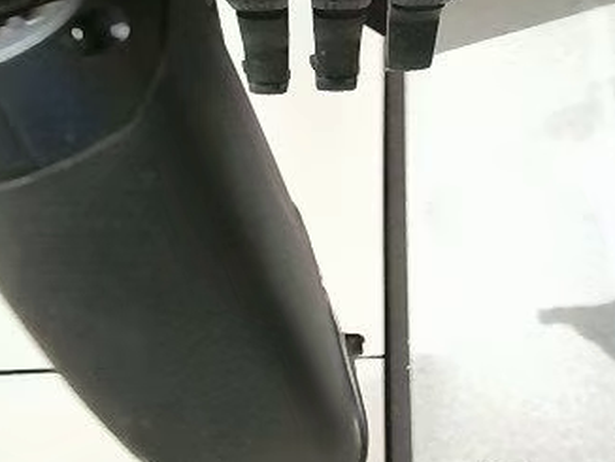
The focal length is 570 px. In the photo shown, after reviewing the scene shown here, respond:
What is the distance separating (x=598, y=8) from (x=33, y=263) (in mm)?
782

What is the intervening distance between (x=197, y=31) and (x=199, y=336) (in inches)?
1.37

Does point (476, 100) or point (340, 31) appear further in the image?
point (476, 100)

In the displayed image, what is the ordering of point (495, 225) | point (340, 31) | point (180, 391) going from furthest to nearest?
point (495, 225) > point (340, 31) > point (180, 391)

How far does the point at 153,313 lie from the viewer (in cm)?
6.4

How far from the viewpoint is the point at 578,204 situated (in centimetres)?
67.3

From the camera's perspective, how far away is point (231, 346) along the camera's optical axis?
0.231 ft

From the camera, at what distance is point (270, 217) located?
68 mm

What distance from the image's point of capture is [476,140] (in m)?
0.76

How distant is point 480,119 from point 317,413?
2.412ft

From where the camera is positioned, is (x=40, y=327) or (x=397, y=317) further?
(x=397, y=317)

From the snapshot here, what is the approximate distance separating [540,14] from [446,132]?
0.625 feet

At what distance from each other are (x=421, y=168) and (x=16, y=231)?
0.78 m

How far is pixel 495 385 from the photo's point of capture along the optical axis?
70.4cm

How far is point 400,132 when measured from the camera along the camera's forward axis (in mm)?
843

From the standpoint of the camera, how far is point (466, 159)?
76.4cm

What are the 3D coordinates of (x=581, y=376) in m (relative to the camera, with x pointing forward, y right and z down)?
(0.652, 0.296, 0.154)

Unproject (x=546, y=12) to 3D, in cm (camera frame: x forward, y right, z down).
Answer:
(72.7, 30.7, -28.4)

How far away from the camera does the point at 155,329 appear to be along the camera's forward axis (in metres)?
0.07

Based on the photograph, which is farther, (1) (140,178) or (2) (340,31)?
(2) (340,31)

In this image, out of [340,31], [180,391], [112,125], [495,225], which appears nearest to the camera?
[112,125]

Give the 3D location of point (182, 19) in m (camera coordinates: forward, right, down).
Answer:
(0.053, -0.012, -0.021)

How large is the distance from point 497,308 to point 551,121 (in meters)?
0.24
